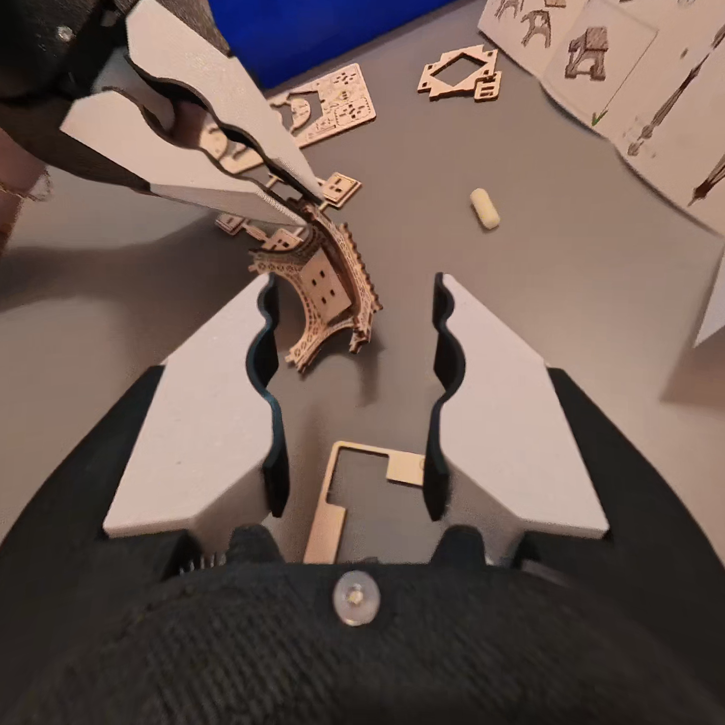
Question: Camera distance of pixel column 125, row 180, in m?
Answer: Approximately 0.154m.

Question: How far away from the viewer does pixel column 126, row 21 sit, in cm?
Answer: I'd say 14.3cm.

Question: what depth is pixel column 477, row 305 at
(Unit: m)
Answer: 0.113m or so.

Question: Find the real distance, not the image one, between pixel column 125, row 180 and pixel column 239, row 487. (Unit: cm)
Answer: About 14.6cm apart.

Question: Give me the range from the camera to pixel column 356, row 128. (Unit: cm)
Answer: I'd say 30.5cm.

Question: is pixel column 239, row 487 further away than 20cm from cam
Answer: No

